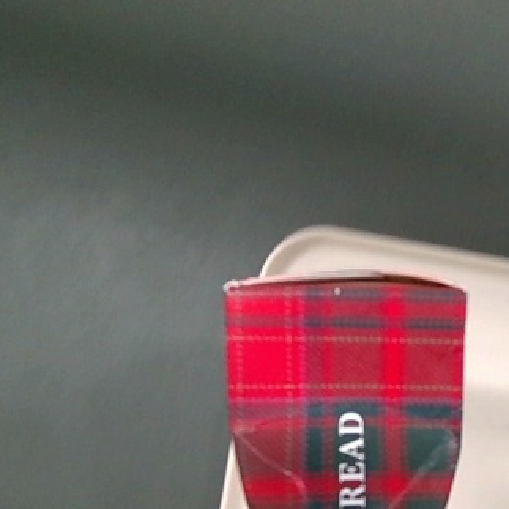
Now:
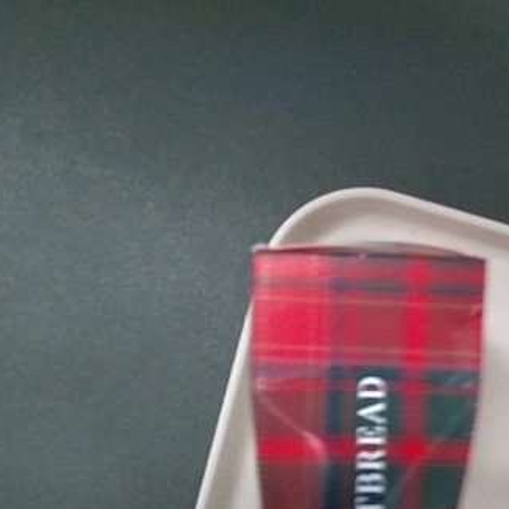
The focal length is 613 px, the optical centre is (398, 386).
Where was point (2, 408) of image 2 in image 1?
[111, 379]
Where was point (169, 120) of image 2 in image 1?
[193, 196]
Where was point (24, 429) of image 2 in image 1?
[125, 390]
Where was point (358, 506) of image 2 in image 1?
moved
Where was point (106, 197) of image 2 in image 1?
[160, 246]
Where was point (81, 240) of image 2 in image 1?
[148, 274]
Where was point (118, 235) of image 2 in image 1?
[170, 269]
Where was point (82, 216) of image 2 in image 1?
[147, 259]
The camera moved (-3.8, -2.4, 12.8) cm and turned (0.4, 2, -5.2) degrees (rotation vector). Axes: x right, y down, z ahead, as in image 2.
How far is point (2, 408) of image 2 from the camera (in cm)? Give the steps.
Match in image 1: (111, 379)
Lens distortion: small
Corrected for the turn = (111, 379) rotated by (-0.4, -2, 5.2) degrees = (86, 356)
Parallax in x = 86 − 2 = 84 px
Pixels from centre = 86 − 398 = -312 px
Depth = (focal length × move right − pixels from centre × move ahead) ÷ parallax = (613 × (-3.8) − (-312) × 12.8) ÷ 84 = (-2329.4 − (-3993.6)) ÷ 84 = 1664.2 ÷ 84 = 19.8 cm
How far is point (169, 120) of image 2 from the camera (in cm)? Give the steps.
Match in image 1: (193, 196)
Lens distortion: small
Corrected for the turn = (193, 196) rotated by (-0.4, -2, 5.2) degrees = (188, 180)
Parallax in y = 180 − 120 = 60 px
Pixels from centre = 180 − 386 = -206 px
Depth = (focal length × move down − pixels from centre × move ahead) ÷ parallax = (613 × (-2.4) − (-206) × 12.8) ÷ 60 = (-1471.2 − (-2636.8)) ÷ 60 = 1165.6 ÷ 60 = 19.4 cm
